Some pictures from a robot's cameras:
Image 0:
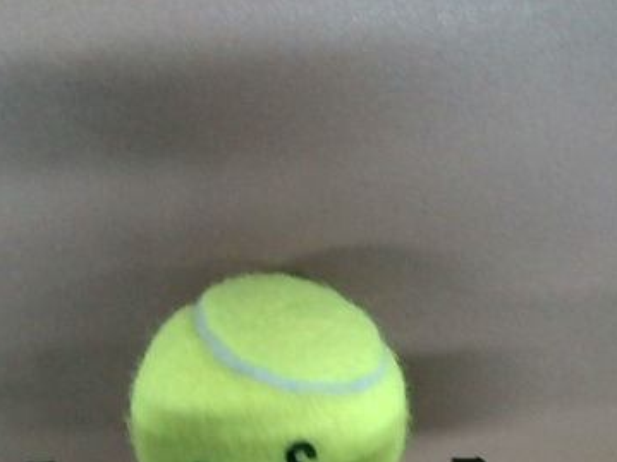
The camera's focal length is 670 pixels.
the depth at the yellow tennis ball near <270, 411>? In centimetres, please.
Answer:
~14.1 cm
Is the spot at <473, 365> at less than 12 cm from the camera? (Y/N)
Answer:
N
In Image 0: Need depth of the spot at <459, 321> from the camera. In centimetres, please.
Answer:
~19.8 cm
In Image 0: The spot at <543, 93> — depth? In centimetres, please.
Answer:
~17.9 cm
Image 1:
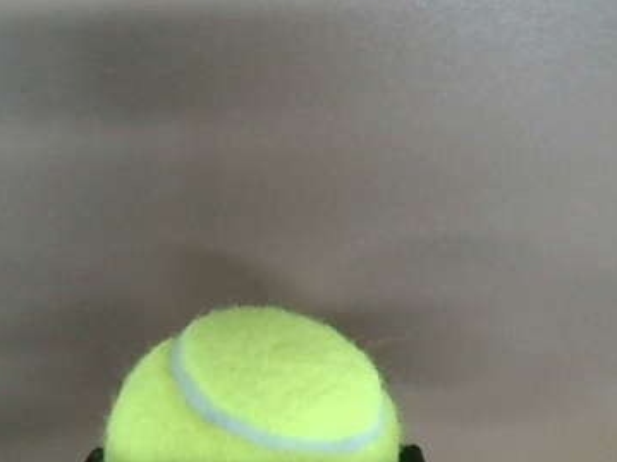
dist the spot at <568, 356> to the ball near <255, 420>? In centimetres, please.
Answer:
~13.7 cm
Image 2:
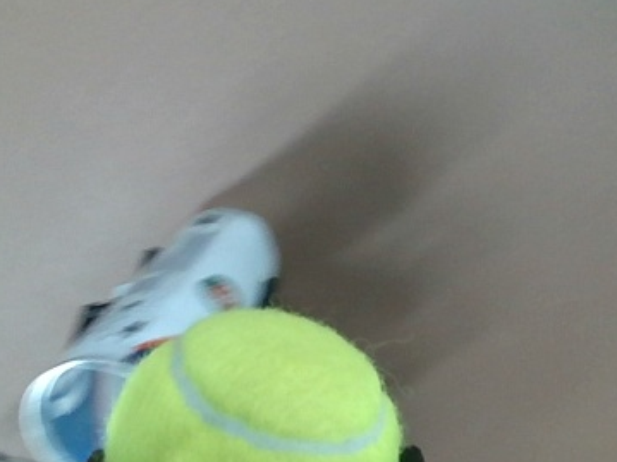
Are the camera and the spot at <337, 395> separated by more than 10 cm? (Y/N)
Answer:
Y
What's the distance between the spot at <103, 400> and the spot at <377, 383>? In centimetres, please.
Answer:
~20.5 cm
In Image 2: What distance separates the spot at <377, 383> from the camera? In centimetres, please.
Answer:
~15.2 cm
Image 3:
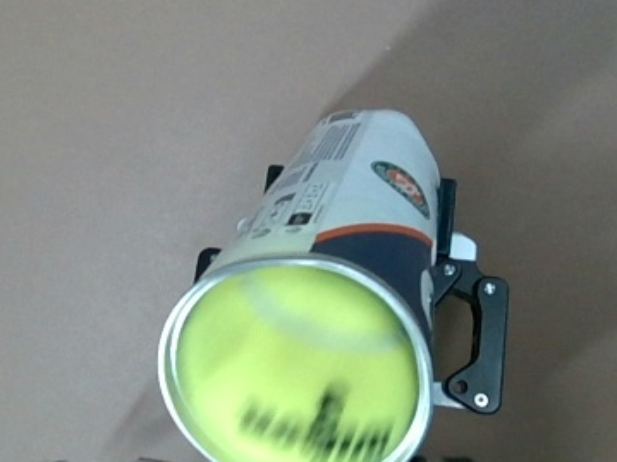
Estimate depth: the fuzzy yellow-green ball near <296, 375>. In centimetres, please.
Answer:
~18.9 cm
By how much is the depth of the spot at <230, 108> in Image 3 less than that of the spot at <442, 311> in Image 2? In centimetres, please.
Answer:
11.5 cm
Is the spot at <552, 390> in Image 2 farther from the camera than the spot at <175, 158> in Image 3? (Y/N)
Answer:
Y
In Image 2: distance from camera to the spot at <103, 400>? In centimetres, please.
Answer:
~31.6 cm
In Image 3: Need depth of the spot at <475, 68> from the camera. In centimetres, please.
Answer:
~33.8 cm
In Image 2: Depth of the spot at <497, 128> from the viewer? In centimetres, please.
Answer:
~42.7 cm
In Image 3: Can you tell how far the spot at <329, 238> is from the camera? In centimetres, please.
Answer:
~17.6 cm
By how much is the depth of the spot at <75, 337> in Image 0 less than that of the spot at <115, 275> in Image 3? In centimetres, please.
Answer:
21.6 cm
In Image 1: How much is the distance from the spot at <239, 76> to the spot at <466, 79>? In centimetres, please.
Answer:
~6.6 cm
